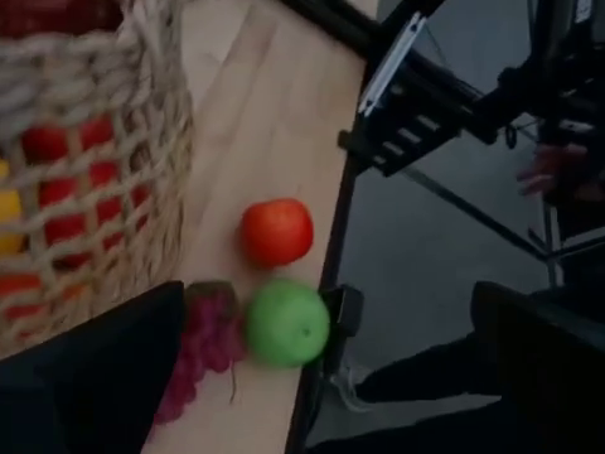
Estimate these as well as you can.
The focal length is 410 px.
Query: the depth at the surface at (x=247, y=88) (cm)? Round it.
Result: 52 centimeters
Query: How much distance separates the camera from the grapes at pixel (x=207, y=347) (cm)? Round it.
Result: 35 centimeters
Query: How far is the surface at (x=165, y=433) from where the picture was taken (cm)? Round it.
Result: 35 centimeters
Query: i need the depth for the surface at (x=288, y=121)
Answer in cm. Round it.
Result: 54 centimeters
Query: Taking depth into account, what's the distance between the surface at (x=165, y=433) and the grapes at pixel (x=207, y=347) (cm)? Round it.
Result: 8 centimeters
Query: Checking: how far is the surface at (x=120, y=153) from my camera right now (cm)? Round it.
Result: 19 centimeters
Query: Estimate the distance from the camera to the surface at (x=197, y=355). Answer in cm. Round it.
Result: 35 centimeters
